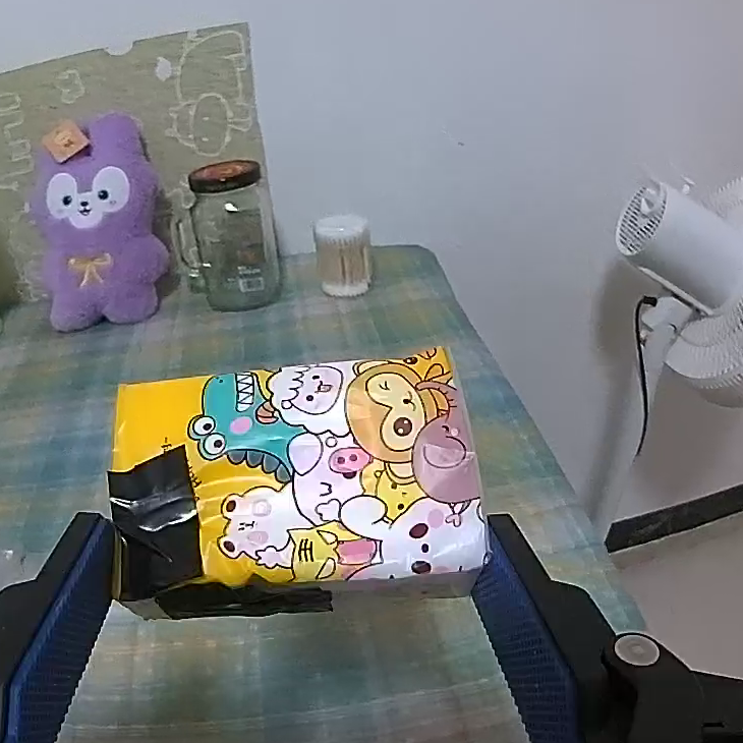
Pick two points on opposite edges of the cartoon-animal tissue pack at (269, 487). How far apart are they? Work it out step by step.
True size: about 7.2 cm
Opposite edges: (113, 503), (478, 468)
Apparent size = sqrt((478 - 113)^2 + (503 - 468)^2) = 367 px
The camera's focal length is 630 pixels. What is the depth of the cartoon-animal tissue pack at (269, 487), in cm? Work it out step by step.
Depth = focal length * true size / apparent size = 630 * 7.2 / 367 = 12.4 cm
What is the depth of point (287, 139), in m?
0.67
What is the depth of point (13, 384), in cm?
57.1
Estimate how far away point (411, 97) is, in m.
0.65
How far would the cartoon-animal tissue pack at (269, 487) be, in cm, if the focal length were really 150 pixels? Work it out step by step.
Depth = focal length * true size / apparent size = 150 * 7.2 / 367 = 2.9 cm
